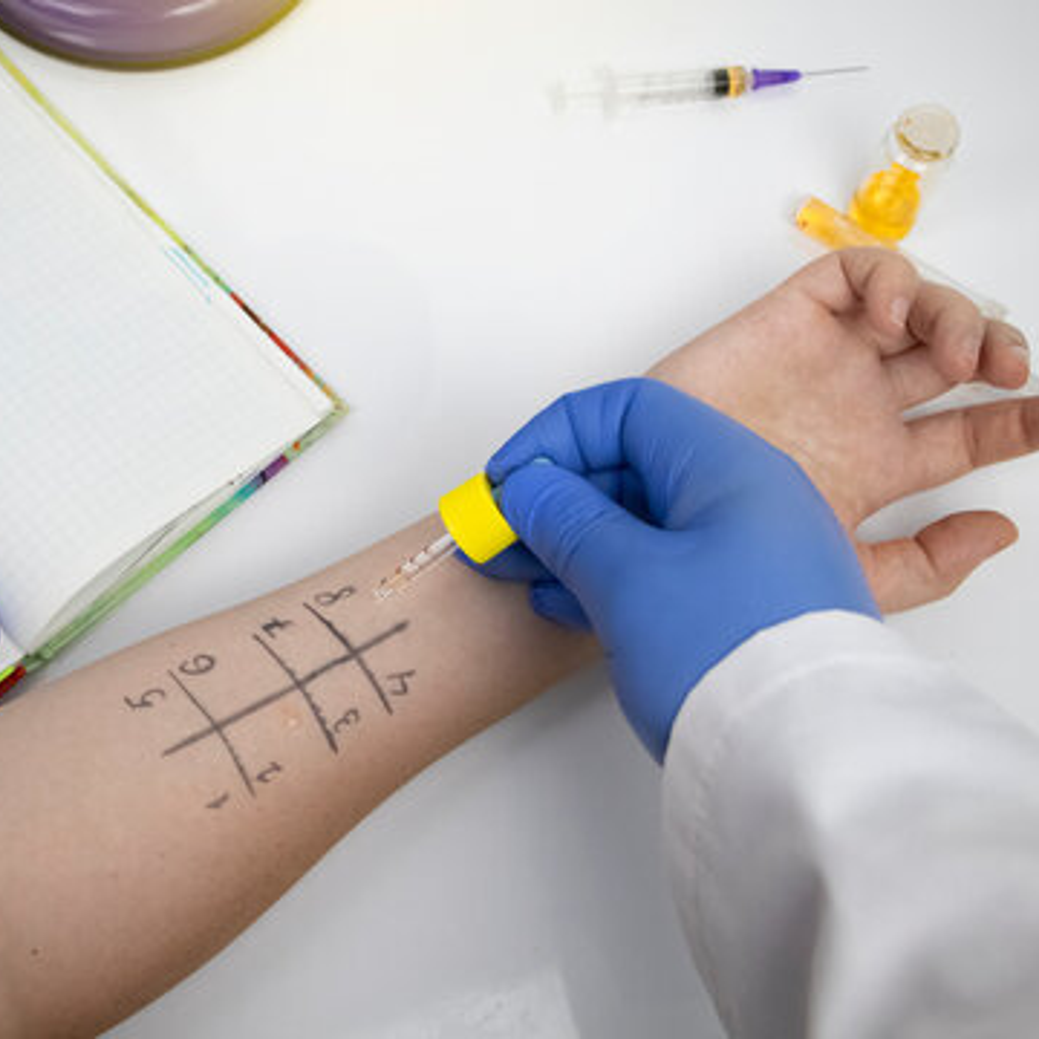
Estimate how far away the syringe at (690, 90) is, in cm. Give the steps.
Edges: (552, 90), (862, 73)
Real size ~ 11.1 cm
Size in pixels = sqrt((862 - 552)**2 + (90 - 73)**2) = 310 px
Focal length ~ 1460 px
Depth = focal length * real size / size in pixels = 1460 * 11.1 / 310 = 52.3 cm
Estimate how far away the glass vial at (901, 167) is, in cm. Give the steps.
Edges: (942, 106), (869, 235)
Real size ~ 5.0 cm
Size in pixels = sqrt((942 - 869)**2 + (235 - 106)**2) = 148 px
Depth = focal length * real size / size in pixels = 1460 * 5.0 / 148 = 49.3 cm
